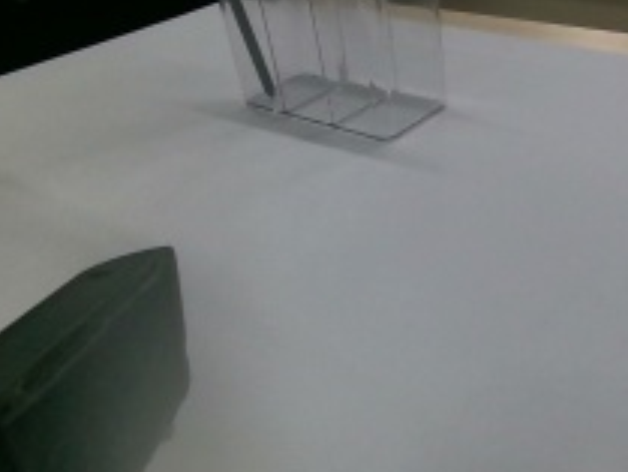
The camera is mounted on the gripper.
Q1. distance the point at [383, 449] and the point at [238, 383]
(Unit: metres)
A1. About 0.06 metres, straight-line.

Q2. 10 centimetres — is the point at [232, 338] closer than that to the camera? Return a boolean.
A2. false

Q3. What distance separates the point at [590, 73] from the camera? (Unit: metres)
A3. 0.39 metres, roughly.

